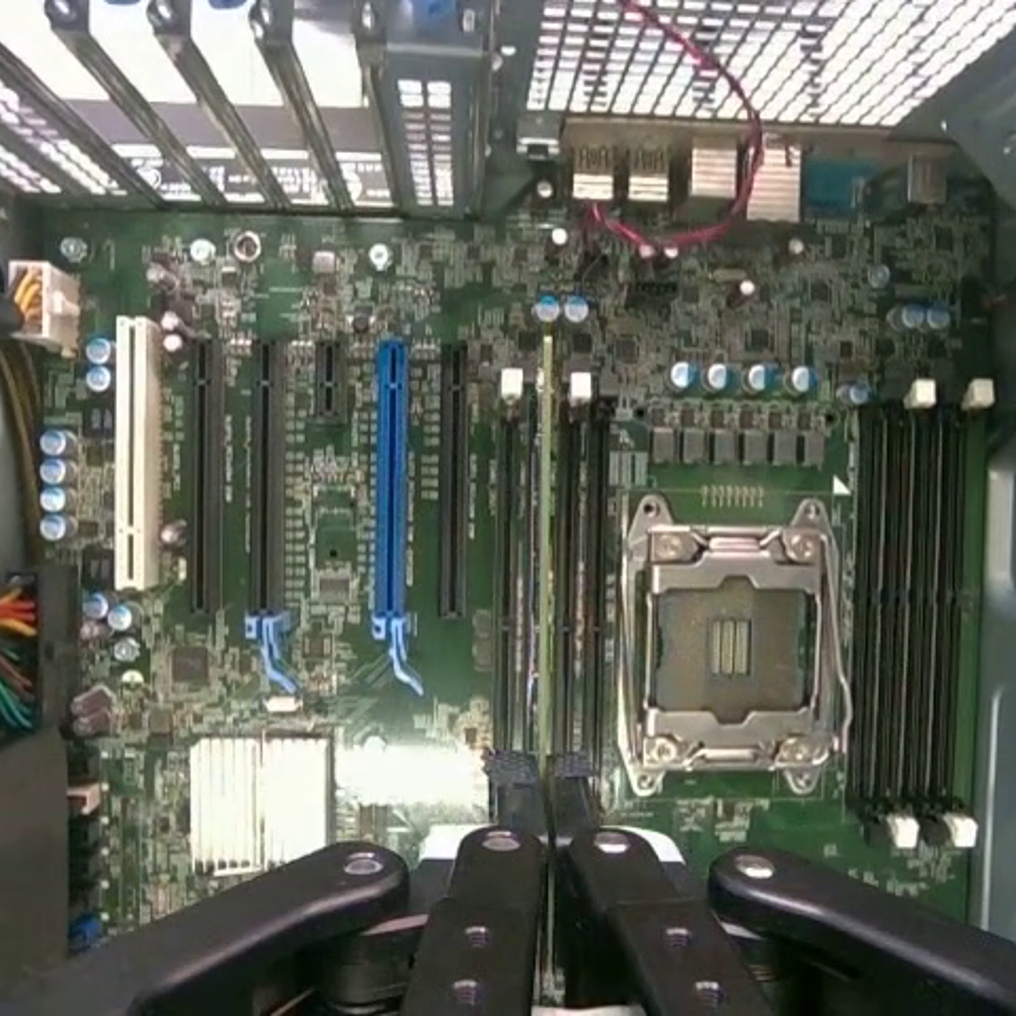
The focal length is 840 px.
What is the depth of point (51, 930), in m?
0.246
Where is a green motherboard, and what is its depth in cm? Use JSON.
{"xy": [574, 375], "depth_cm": 26.5}
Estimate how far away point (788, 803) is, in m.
0.291
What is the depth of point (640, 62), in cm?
21.3
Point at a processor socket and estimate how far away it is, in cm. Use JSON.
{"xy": [729, 608], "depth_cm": 28.4}
